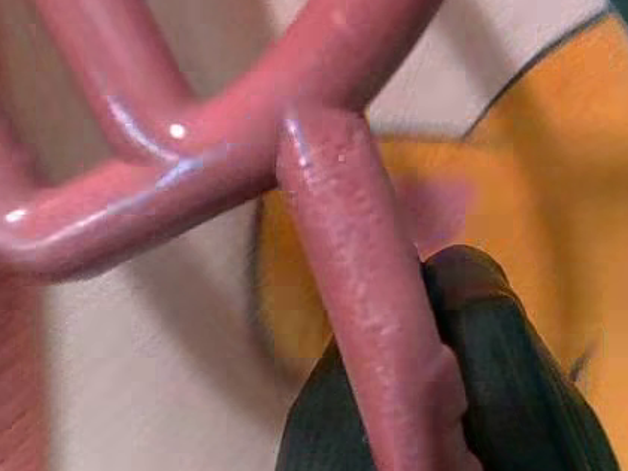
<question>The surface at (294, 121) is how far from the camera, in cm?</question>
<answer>about 5.4 cm</answer>
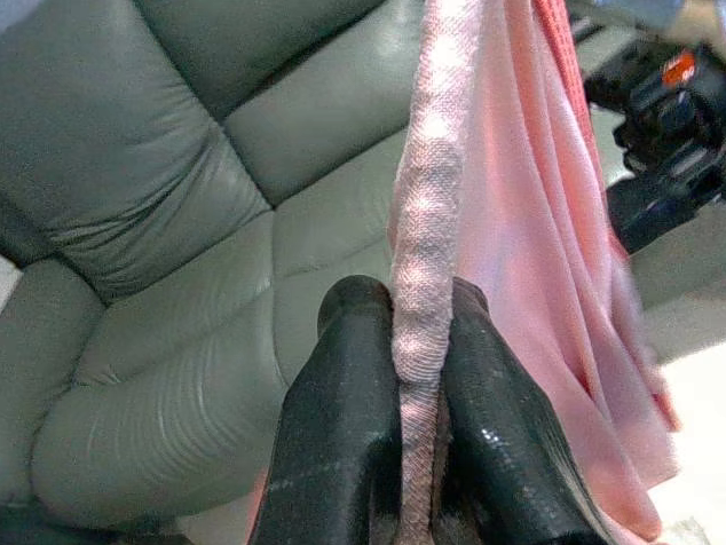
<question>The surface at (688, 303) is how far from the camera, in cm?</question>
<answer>about 90.4 cm</answer>
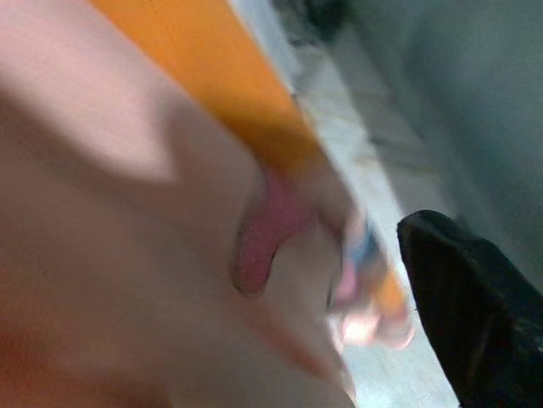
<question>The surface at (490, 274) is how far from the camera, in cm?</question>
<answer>about 6.7 cm</answer>
